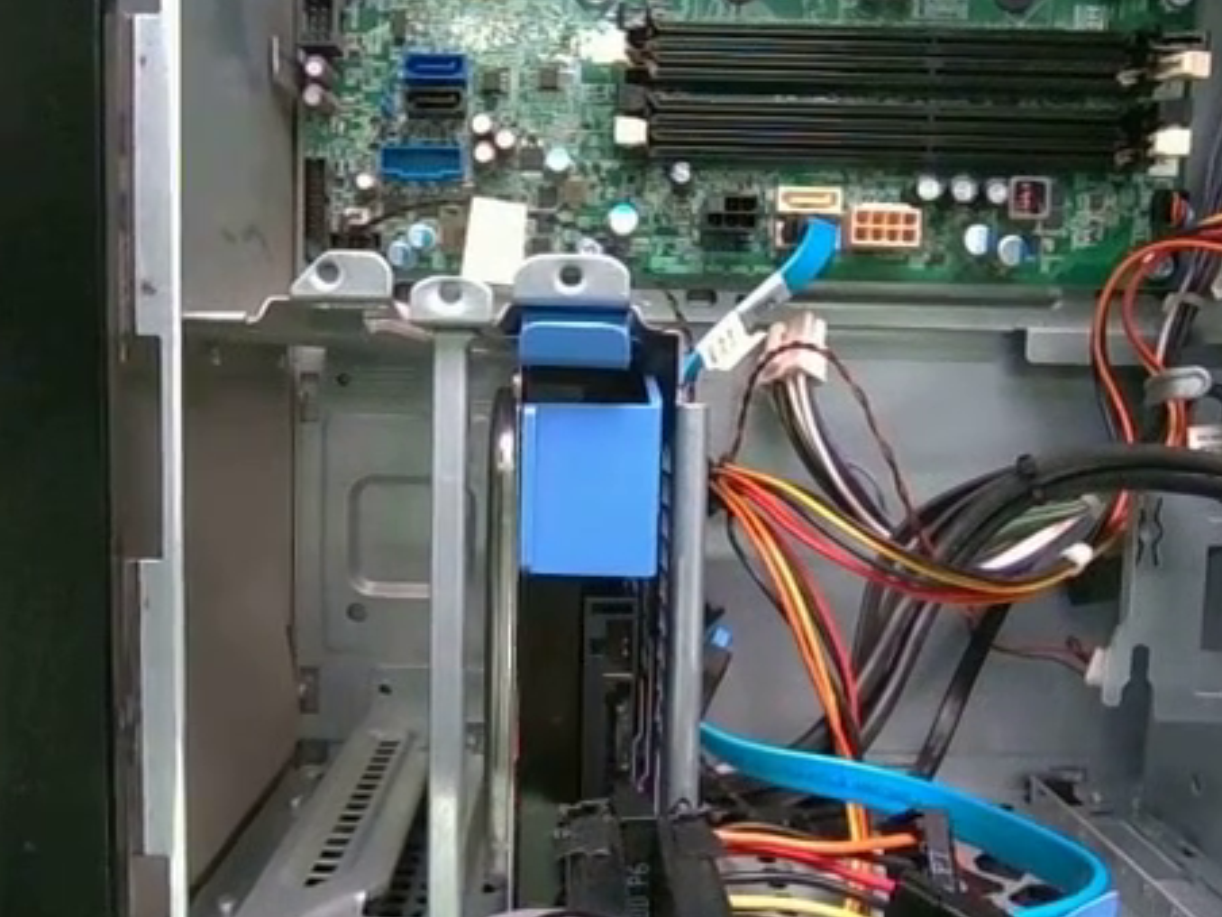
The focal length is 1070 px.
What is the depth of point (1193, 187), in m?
0.295
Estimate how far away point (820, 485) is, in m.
0.284
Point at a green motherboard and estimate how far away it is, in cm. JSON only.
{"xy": [574, 6], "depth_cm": 29.0}
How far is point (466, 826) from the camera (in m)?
0.173
